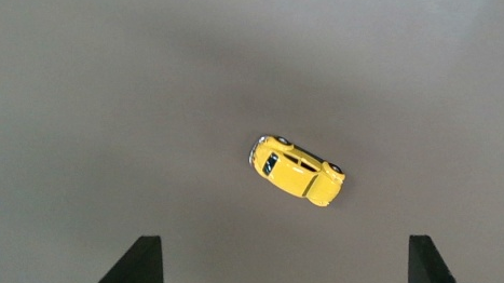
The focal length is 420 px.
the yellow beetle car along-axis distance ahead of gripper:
28.1 centimetres.
